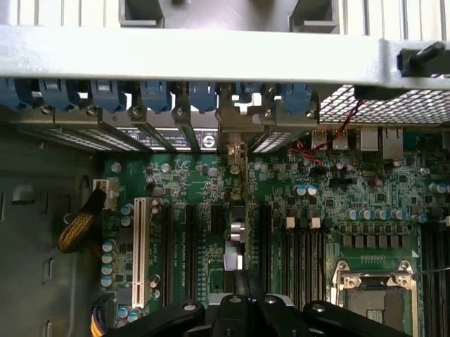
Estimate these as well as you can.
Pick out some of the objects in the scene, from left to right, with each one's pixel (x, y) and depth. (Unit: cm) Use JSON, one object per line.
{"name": "blue plastic clip", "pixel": [16, 95], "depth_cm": 11.2}
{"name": "blue plastic clip", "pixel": [61, 95], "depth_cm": 11.3}
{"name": "blue capacitor", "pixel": [106, 269], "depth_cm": 22.1}
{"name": "blue plastic clip", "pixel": [110, 95], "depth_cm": 11.4}
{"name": "blue capacitor", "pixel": [126, 209], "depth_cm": 22.8}
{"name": "white expansion slot", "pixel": [142, 205], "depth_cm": 22.1}
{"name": "blue plastic clip", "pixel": [156, 95], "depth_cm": 11.5}
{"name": "black memory slot", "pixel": [167, 229], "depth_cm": 22.9}
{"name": "black memory slot", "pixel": [191, 265], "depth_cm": 23.0}
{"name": "blue plastic clip", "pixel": [202, 95], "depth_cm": 11.6}
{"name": "black memory slot", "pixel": [217, 226], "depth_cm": 23.2}
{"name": "blue plastic clip", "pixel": [245, 90], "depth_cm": 12.4}
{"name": "black memory slot", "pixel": [265, 212], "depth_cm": 23.1}
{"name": "black memory slot", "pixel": [286, 236], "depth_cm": 23.4}
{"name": "blue plastic clip", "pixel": [296, 97], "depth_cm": 11.6}
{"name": "black memory slot", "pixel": [298, 262], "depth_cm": 23.3}
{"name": "red wire", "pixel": [299, 149], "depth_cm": 23.2}
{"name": "blue capacitor", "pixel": [301, 190], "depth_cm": 23.0}
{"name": "green computer motherboard", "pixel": [344, 230], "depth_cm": 23.7}
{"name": "black memory slot", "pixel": [435, 244], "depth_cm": 23.9}

